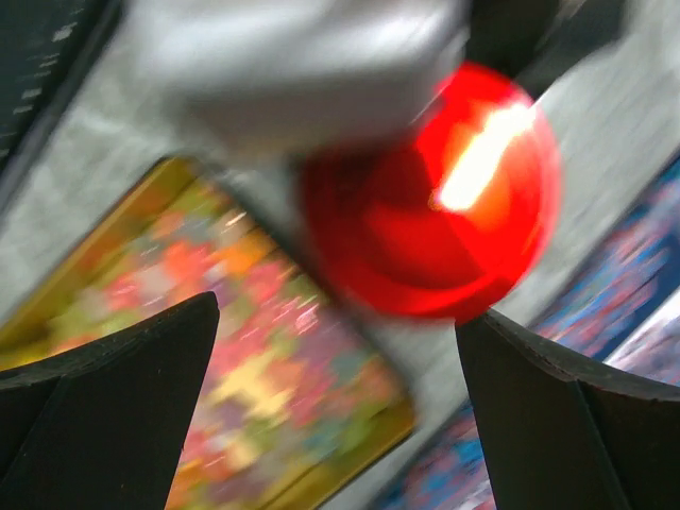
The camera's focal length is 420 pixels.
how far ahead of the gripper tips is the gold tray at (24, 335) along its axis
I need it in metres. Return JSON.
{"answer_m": 0.029}
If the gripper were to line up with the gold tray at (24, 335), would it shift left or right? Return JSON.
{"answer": "left"}
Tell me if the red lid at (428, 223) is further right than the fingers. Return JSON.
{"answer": true}
